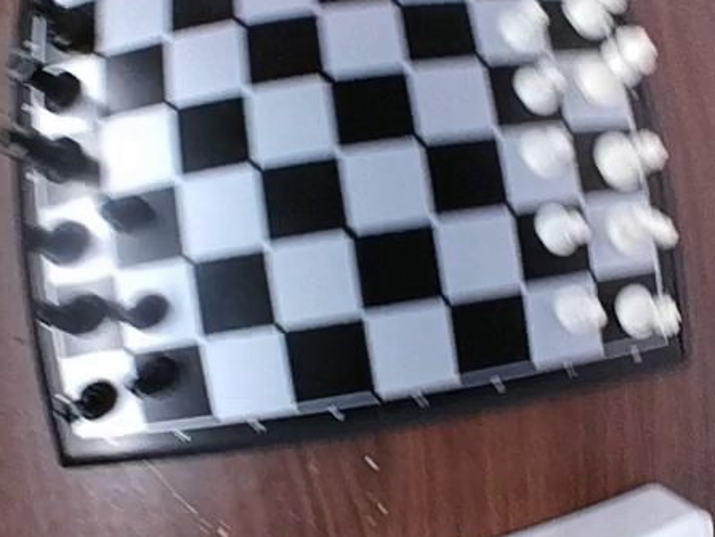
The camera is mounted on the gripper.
(1) From this vantage point, how far off is the spot at (60, 347)?
[1] 42 centimetres
[2] 20 centimetres
Solution: 2
(2) How far off is the spot at (246, 246) from whoever took this picture?
[1] 21 centimetres
[2] 14 centimetres
Solution: 1
(3) Tell me the distance from the viewpoint to the spot at (512, 329).
[1] 37 centimetres
[2] 21 centimetres
[3] 66 centimetres
Solution: 2
(4) Can you tell how far the spot at (252, 318) is from the camera?
[1] 13 centimetres
[2] 20 centimetres
[3] 8 centimetres
Solution: 2
(5) Tell me the distance between the spot at (64, 132) and the spot at (60, 347).
[1] 5 centimetres
[2] 9 centimetres
Solution: 2
